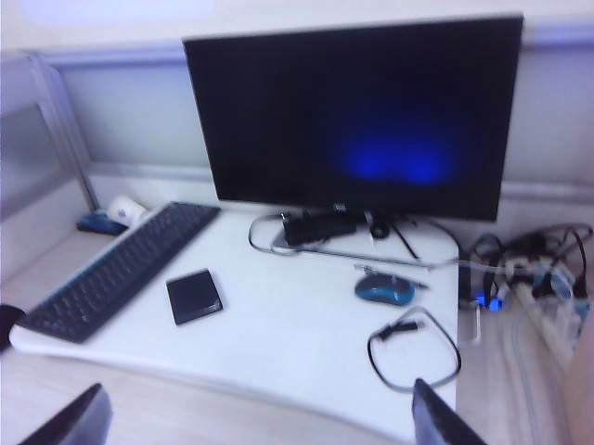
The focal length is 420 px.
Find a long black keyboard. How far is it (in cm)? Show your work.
Pixel: (122, 269)
Edges: (47, 334), (208, 205)
Apparent size = sqrt((208 - 47)**2 + (334 - 205)**2) = 206 px
Actual size ~ 43.1 cm
Depth = focal length * actual size / apparent size = 420 * 43.1 / 206 = 87.9 cm
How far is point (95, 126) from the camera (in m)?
1.041
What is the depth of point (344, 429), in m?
0.571
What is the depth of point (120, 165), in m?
1.074
